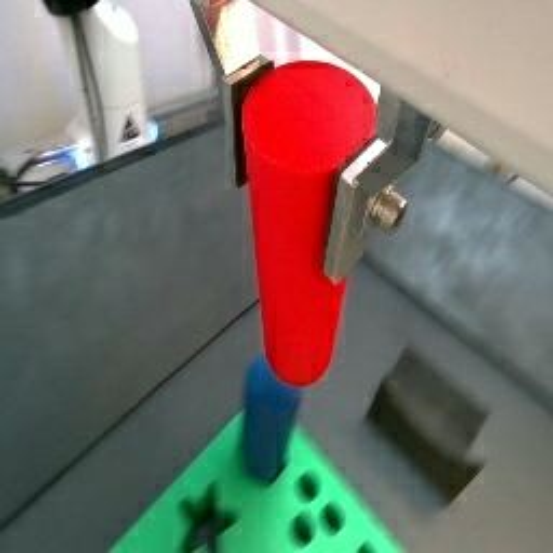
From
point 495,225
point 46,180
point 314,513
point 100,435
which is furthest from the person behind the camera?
point 46,180

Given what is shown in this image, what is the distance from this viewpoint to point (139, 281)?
42.8 centimetres

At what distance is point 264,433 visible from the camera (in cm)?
29.3

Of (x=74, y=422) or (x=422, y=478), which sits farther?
(x=422, y=478)

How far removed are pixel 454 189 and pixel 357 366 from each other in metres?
0.305

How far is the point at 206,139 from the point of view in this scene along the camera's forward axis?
0.499 meters

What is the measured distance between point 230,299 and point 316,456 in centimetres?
22.0

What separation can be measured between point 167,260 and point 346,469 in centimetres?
30.4

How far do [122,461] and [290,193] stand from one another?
1.184 ft

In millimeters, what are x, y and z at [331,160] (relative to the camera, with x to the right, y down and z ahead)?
(22, -31, 119)

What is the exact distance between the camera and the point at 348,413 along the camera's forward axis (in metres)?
0.455

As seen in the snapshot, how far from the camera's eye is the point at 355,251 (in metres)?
0.133

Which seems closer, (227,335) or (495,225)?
(227,335)

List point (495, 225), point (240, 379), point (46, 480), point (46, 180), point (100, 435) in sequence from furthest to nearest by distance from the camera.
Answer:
point (46, 180)
point (495, 225)
point (240, 379)
point (100, 435)
point (46, 480)

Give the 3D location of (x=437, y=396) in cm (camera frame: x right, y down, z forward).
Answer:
(23.1, 12.2, 46.4)

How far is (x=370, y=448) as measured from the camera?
43.0 cm

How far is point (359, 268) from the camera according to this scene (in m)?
0.628

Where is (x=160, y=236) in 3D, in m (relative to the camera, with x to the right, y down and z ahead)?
(-0.145, -0.042, 0.448)

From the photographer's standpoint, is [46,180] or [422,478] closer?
[422,478]

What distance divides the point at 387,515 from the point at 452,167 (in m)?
0.454

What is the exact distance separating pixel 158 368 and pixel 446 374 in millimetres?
420

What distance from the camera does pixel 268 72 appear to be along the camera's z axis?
0.137 meters

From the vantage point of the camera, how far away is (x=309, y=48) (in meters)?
0.845
